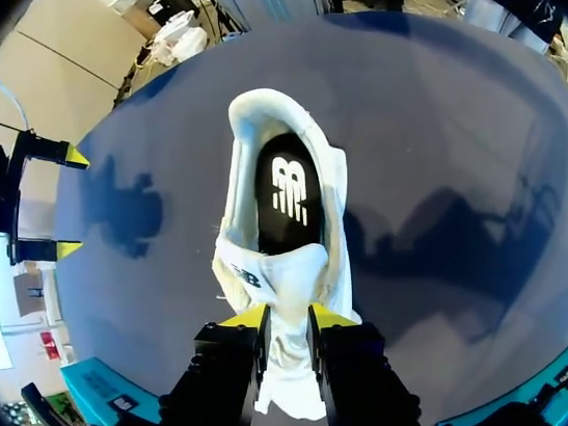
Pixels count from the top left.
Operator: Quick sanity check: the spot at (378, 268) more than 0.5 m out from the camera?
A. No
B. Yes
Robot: A. No
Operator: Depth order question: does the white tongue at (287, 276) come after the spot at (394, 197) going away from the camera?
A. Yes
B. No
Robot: B. No
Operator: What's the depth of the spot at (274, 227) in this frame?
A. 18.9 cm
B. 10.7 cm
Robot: A. 18.9 cm
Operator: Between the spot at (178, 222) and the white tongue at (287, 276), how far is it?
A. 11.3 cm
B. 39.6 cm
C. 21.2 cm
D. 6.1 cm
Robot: C. 21.2 cm
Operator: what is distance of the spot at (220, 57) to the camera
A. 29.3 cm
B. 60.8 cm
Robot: A. 29.3 cm
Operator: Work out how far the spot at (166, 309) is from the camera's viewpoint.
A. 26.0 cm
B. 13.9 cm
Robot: A. 26.0 cm
